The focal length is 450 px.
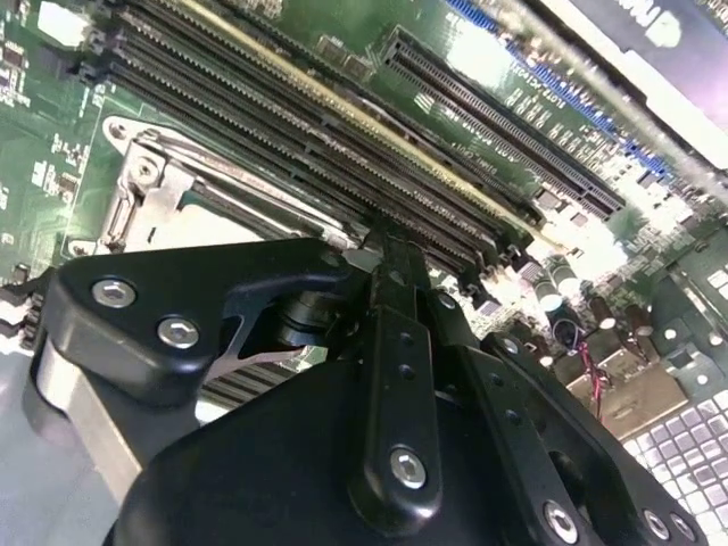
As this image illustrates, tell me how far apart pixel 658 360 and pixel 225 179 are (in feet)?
0.579

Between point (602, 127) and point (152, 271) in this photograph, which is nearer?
point (152, 271)

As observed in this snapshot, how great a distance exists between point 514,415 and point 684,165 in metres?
0.051

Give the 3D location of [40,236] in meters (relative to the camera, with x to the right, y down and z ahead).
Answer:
(-0.122, -0.013, 0.169)

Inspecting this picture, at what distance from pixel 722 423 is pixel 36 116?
0.245 metres

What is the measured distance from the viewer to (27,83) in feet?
0.444

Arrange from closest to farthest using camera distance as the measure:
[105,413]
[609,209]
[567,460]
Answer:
[105,413]
[567,460]
[609,209]

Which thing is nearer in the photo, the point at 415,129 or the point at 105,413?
the point at 105,413

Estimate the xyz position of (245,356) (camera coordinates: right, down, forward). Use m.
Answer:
(-0.026, 0.019, 0.100)

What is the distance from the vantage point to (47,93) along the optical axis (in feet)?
0.450

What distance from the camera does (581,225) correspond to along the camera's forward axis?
15.8 centimetres

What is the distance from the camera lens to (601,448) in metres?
0.089

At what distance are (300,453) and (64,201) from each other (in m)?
0.146

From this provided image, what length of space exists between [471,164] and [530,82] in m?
0.029

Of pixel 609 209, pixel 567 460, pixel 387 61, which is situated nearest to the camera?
pixel 567 460

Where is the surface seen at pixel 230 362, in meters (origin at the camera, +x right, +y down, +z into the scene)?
(-0.028, 0.019, 0.096)

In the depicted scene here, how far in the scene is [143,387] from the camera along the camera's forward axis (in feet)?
0.217

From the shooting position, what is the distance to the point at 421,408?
74 mm

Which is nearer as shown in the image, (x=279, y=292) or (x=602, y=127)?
(x=279, y=292)

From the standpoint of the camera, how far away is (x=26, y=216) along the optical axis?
164 mm

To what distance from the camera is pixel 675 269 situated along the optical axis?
0.167m

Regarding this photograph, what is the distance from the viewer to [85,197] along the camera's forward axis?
15.8 centimetres

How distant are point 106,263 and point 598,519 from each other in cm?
9.8
